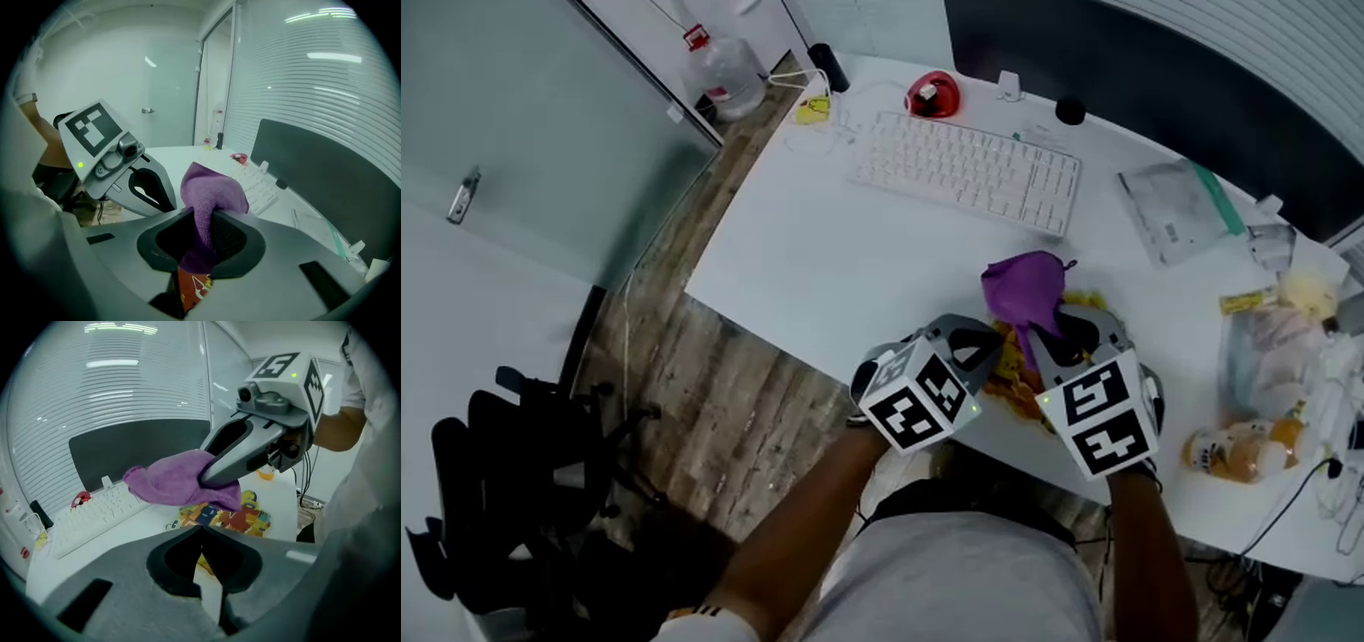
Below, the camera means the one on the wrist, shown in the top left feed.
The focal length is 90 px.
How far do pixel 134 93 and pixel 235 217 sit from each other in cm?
193.5

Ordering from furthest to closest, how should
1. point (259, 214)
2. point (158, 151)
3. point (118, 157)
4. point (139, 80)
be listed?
point (139, 80) > point (158, 151) > point (259, 214) > point (118, 157)

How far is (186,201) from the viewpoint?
12.0 cm

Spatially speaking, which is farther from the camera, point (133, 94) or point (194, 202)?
point (133, 94)

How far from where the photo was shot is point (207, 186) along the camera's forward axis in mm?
118

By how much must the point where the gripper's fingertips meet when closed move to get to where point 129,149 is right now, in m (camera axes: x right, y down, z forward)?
(-0.089, -0.068, 0.001)

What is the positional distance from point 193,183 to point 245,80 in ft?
2.475

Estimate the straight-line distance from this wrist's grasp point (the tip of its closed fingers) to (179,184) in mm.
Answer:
222

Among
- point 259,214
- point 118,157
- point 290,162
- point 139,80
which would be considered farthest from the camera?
point 139,80

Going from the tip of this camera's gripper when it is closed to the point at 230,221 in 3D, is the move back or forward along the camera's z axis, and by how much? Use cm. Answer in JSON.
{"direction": "back", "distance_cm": 3.6}

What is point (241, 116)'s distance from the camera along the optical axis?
601 mm

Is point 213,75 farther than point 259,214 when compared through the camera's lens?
Yes

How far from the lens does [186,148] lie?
2.035 ft

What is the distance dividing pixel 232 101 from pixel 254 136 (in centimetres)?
36.5

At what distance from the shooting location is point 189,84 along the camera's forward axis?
1.345m

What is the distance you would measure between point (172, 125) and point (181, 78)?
83.0 cm

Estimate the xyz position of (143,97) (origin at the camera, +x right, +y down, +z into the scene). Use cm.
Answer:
(-95.2, -102.6, 122.8)

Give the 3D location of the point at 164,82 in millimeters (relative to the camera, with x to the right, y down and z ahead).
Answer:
(-620, -1268, 1234)

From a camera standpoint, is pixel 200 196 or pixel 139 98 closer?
pixel 200 196

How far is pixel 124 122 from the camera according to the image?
1.277 metres

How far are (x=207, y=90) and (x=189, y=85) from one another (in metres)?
0.345

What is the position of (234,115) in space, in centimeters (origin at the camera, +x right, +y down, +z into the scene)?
(24.8, -35.0, 66.6)

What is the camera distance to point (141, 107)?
4.194 ft

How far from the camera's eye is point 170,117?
148.2 centimetres

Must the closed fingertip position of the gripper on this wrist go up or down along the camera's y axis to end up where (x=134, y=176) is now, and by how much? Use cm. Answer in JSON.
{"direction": "up", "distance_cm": 3.1}

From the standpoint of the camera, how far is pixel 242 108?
581 millimetres

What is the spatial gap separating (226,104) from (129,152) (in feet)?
2.759
